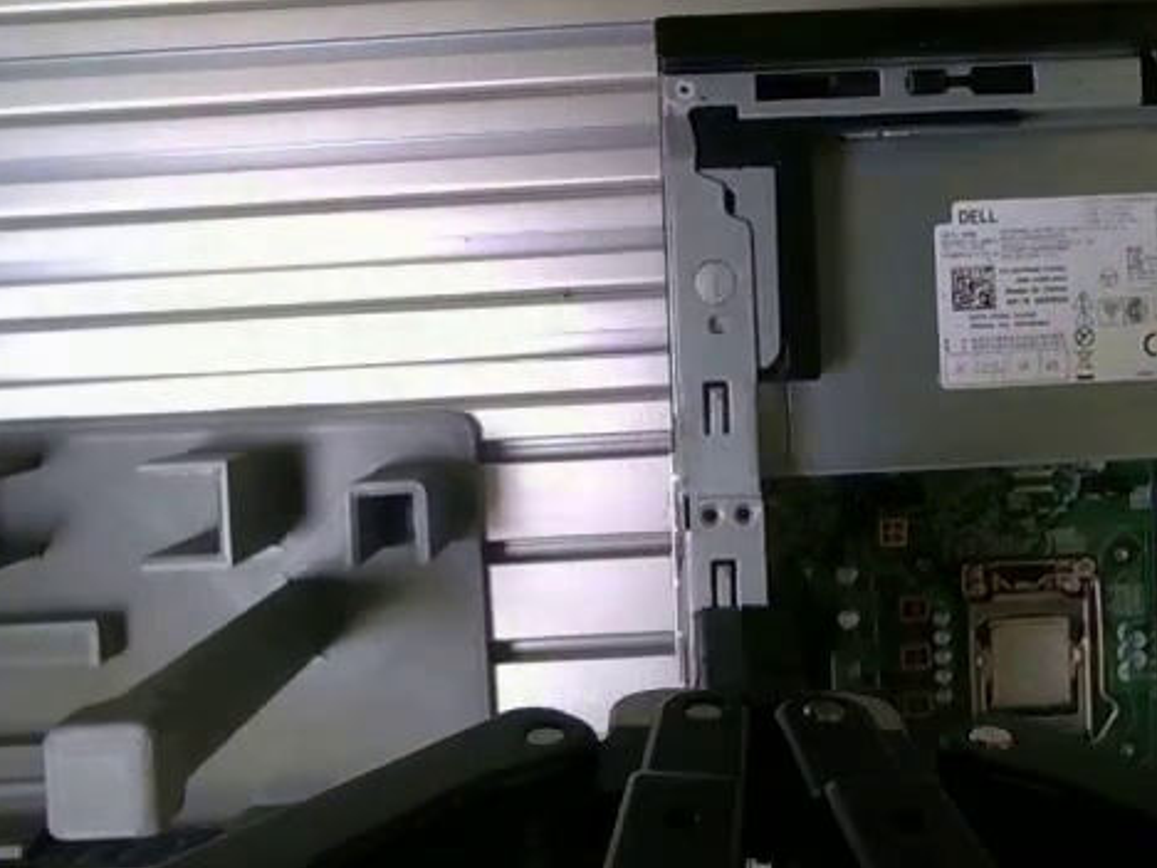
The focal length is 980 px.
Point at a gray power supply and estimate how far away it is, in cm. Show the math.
Pixel: (1061, 322)
Edge pixels: (1040, 125), (1057, 456)
Apparent span = sqrt((1057 - 1040)**2 + (456 - 125)**2) = 331 px
Actual span ~ 7.6 cm
Distance = focal length * actual span / apparent span = 980 * 7.6 / 331 = 22.5 cm
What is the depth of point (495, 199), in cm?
37.6
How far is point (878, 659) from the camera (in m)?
0.37
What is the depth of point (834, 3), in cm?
37.1
